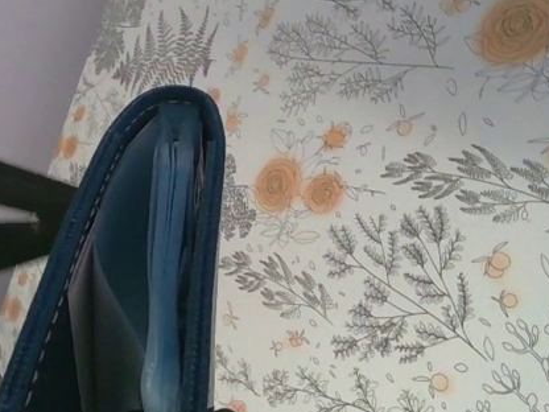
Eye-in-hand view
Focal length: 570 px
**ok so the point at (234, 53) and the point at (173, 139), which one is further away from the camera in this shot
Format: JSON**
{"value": "point at (234, 53)"}

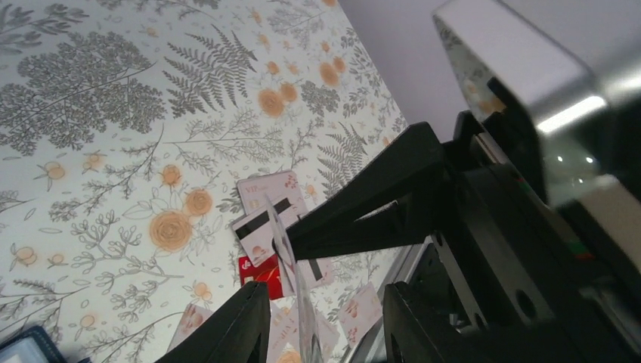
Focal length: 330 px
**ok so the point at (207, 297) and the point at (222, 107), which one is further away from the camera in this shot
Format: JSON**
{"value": "point at (222, 107)"}

